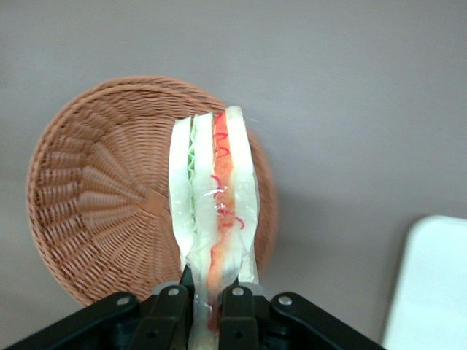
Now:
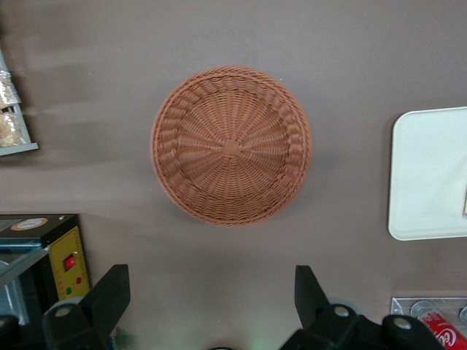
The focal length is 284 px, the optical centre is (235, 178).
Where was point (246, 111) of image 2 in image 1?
hidden
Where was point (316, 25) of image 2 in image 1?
[321, 56]
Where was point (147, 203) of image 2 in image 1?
[22, 248]
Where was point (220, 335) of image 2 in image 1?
out of view
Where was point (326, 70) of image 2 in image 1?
[323, 124]
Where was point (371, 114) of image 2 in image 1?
[379, 207]
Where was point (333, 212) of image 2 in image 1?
hidden
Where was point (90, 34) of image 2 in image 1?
out of view
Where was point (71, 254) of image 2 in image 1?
out of view
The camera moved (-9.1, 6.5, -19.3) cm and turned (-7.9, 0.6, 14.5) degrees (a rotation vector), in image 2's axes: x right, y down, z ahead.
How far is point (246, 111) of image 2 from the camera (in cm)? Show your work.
Match in image 1: hidden, so can't triangulate
Depth ≈ 53.3 cm
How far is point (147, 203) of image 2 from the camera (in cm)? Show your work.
Match in image 1: (22, 248)
Lens distortion: small
Corrected for the turn = (22, 248) rotated by (7.9, -0.6, -14.5) degrees = (44, 258)
Shift in x = 44 - 147 = -103 px
Pixels from centre = 44 - 235 = -191 px
Depth = (focal length · move right - pixels from centre · move ahead) / shift = (284 · (-9.1) - (-191) · (-19.3)) / (-103) = (-2584.4 - 3686.3) / (-103) = -6270.7 / (-103) = 60.9 cm
